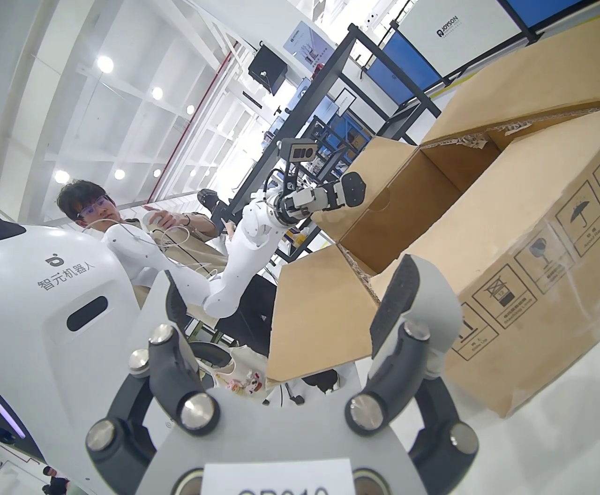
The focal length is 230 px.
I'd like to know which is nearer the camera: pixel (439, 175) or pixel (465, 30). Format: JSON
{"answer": "pixel (439, 175)"}

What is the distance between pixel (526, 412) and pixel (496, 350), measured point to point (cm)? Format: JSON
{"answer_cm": 8.9}

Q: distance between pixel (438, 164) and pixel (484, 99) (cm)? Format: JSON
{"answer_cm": 13.6}

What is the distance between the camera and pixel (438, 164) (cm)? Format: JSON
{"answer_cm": 40.1}

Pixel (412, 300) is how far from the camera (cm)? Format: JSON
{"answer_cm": 7.8}

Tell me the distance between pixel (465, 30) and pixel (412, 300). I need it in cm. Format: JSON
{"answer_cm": 354.1}

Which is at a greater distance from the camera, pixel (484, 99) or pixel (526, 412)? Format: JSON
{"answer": "pixel (484, 99)"}

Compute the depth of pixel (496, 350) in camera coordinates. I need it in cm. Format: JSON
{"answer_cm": 18.1}

